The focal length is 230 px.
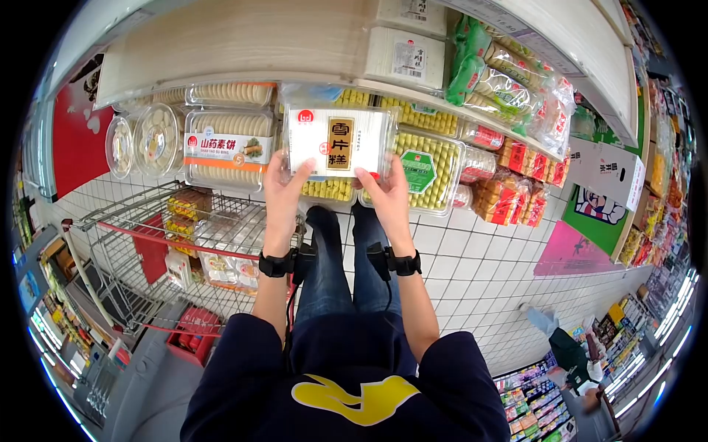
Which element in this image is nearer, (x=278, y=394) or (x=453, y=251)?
(x=278, y=394)

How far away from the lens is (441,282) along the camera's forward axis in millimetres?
1571

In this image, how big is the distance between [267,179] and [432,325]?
37.9 centimetres

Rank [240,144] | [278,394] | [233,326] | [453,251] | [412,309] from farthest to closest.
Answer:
[453,251]
[240,144]
[412,309]
[233,326]
[278,394]

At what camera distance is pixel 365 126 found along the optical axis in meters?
0.305

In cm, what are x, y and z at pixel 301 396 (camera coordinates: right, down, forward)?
(-7.3, 22.7, 21.5)

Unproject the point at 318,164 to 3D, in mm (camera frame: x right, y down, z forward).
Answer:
(-60, -79, 327)

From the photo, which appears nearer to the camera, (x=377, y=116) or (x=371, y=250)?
(x=377, y=116)

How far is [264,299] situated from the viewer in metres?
0.336

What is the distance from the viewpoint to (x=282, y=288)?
36.2 centimetres

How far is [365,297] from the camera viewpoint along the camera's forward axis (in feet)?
2.050

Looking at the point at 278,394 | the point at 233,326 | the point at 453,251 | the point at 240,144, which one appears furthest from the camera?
the point at 453,251

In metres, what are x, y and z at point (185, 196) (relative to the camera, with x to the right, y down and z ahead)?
(-0.621, -0.075, 0.637)

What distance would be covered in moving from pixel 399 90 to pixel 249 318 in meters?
0.494

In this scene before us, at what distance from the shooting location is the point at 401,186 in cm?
33.8

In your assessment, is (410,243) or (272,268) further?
(410,243)

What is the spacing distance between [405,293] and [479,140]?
0.478 m

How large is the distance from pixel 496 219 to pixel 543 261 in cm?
162.2

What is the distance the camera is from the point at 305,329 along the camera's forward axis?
1.661 feet

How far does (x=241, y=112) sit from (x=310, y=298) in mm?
546

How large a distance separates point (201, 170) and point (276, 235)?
382 millimetres

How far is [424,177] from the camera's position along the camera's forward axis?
504mm

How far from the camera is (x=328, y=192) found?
574mm
